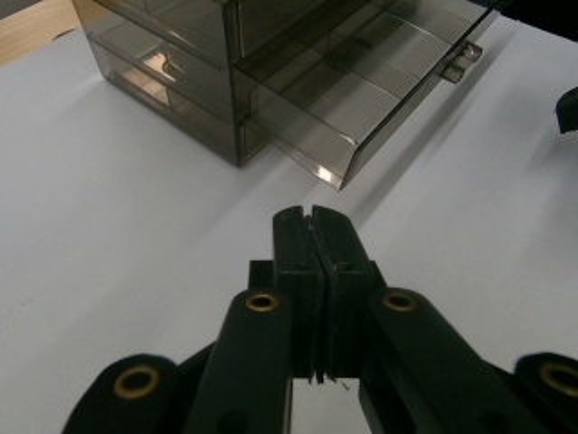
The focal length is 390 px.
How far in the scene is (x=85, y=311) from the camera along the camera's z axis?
18.6 centimetres

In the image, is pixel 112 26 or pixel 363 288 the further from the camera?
pixel 112 26

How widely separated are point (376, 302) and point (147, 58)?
0.663 ft

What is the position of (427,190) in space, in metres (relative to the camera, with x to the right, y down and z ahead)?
(0.083, -0.016, 0.240)

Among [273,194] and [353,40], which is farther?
[353,40]

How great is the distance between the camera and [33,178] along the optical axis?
0.743ft

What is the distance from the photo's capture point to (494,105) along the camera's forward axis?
28.4 cm

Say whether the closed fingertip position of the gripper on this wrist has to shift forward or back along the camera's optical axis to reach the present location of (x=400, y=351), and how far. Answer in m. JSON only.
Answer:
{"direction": "back", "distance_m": 0.053}

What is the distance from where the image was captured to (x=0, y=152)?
235mm

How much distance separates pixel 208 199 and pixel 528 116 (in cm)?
22.7

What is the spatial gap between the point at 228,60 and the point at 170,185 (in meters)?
0.088

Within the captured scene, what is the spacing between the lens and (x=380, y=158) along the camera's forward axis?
252mm

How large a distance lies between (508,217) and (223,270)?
166 mm

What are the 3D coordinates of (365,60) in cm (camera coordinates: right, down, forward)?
(5.8, -11.9, 30.2)

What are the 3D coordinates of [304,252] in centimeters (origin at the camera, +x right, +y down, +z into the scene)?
(0.3, 0.8, 8.5)

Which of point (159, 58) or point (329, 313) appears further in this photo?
point (159, 58)

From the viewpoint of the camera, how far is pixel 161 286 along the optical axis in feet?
0.643

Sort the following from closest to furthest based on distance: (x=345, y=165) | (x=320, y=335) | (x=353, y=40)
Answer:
(x=320, y=335)
(x=345, y=165)
(x=353, y=40)

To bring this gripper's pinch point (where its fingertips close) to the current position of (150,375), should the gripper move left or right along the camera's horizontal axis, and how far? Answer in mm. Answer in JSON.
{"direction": "left", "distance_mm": 24}

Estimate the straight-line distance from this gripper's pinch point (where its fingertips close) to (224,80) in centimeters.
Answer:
10.7

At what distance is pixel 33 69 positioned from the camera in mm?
278

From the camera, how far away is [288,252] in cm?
8.5

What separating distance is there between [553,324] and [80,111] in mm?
305

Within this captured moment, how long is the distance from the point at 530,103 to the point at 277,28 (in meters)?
0.203

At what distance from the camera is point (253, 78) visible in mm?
187

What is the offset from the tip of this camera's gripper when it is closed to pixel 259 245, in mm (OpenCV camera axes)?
(-20, 8, 99)

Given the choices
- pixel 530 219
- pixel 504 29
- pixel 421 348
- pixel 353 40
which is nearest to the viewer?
pixel 421 348
